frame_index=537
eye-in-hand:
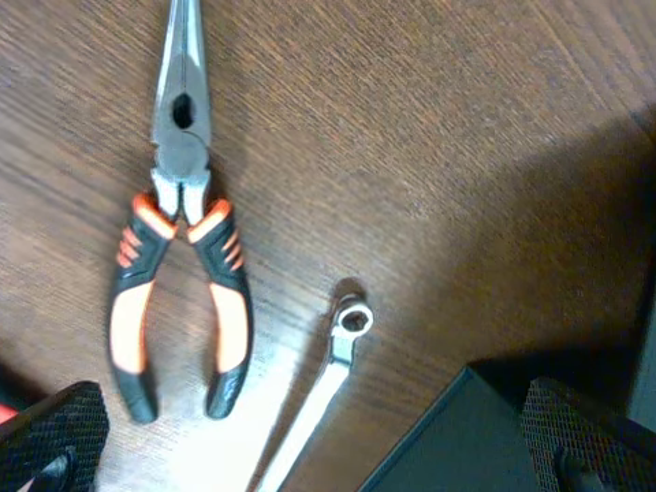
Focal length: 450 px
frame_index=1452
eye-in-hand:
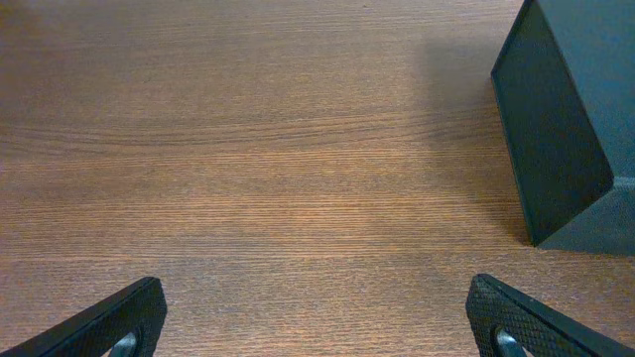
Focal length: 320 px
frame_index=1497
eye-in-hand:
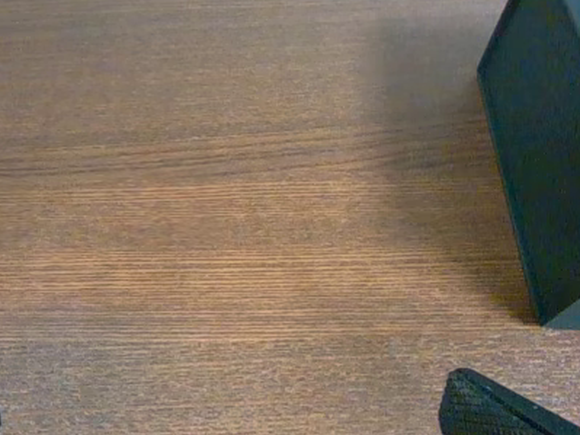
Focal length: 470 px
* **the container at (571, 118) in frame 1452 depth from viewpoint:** 18.9 cm
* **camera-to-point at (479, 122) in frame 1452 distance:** 28.7 cm
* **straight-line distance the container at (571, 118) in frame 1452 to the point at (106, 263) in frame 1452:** 32.5 cm
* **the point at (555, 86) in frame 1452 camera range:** 20.7 cm
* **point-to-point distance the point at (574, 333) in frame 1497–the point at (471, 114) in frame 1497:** 14.5 cm
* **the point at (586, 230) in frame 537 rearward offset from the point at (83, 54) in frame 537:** 7.2 cm
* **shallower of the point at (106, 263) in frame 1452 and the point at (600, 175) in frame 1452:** the point at (600, 175) in frame 1452
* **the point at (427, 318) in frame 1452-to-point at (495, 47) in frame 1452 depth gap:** 13.9 cm
